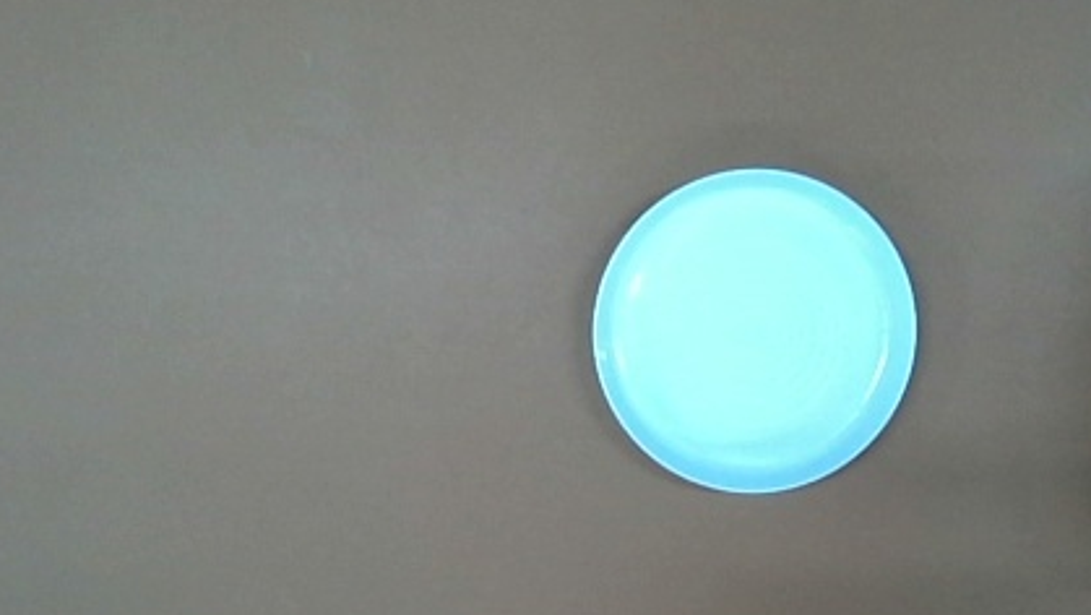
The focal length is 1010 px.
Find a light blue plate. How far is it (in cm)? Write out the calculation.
Location: (753, 308)
Opposite edges: (594, 330), (917, 330)
Span in pixels = 917 - 594 = 323 px
Physical span: about 18.7 cm
Depth = focal length * physical span / span in pixels = 1010 * 18.7 / 323 = 58.5 cm
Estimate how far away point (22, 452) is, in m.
0.623
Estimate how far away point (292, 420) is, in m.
0.616
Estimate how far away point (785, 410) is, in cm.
60.0
